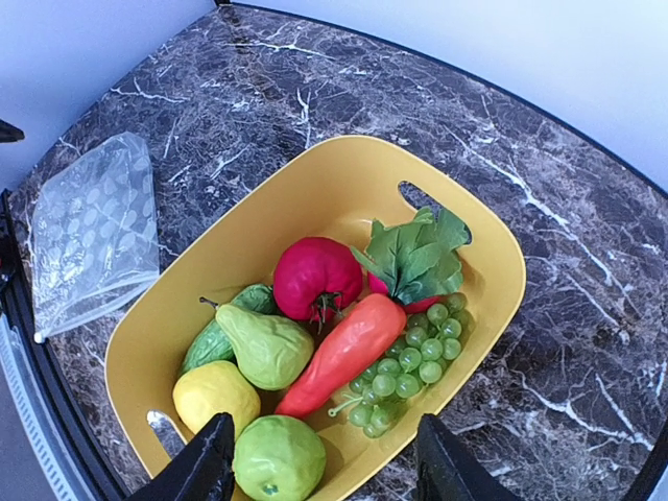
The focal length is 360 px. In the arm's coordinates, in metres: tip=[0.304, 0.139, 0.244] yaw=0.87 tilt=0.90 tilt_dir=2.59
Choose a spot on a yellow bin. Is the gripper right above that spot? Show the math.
Yellow bin: at (341, 183)
Spot straight below the gripper: (371, 417)
Offset right in the picture ≈ -0.017 m
Offset up in the picture ≈ 0.208 m
Picture right, in the arm's axes = (cos(yaw), sin(yaw)) = (cos(0.87), sin(0.87)) = (0.645, 0.764)
Picture up, in the arm's axes = (-sin(yaw), cos(yaw)) = (-0.764, 0.645)
Move = offset right × picture right + offset up × picture up = -0.017 × (0.645, 0.764) + 0.208 × (-0.764, 0.645) = (-0.170, 0.121) m
Target = tip + move = (0.304, 0.139) + (-0.170, 0.121) = (0.134, 0.260) m
Length of the move = √((-0.170)² + 0.121²) = 0.209 m
Lined up (within 0.02 m)? 0.209 ≥ 0.02, so no
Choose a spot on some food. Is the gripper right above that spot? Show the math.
Food: at (212, 388)
Spot straight below the gripper: (371, 417)
Offset right in the picture ≈ -0.125 m
Offset up in the picture ≈ 0.020 m
Picture right, in the arm's axes = (cos(yaw), sin(yaw)) = (cos(0.87), sin(0.87)) = (0.645, 0.764)
Picture up, in the arm's axes = (-sin(yaw), cos(yaw)) = (-0.764, 0.645)
Move = offset right × picture right + offset up × picture up = -0.125 × (0.645, 0.764) + 0.020 × (-0.764, 0.645) = (-0.096, -0.083) m
Target = tip + move = (0.304, 0.139) + (-0.096, -0.083) = (0.208, 0.056) m
Length of the move = √((-0.096)² + (-0.083)²) = 0.127 m
Lined up (within 0.02 m)? 0.127 ≥ 0.02, so no
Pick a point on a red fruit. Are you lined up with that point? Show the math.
Red fruit: at (377, 286)
Spot straight below the gripper: (371, 417)
Offset right in the picture ≈ 0.009 m
Offset up in the picture ≈ 0.109 m
Picture right, in the arm's axes = (cos(yaw), sin(yaw)) = (cos(0.87), sin(0.87)) = (0.645, 0.764)
Picture up, in the arm's axes = (-sin(yaw), cos(yaw)) = (-0.764, 0.645)
Move = offset right × picture right + offset up × picture up = 0.009 × (0.645, 0.764) + 0.109 × (-0.764, 0.645) = (-0.077, 0.077) m
Target = tip + move = (0.304, 0.139) + (-0.077, 0.077) = (0.227, 0.216) m
Length of the move = √((-0.077)² + 0.077²) = 0.109 m
Lined up (within 0.02 m)? 0.109 ≥ 0.02, so no
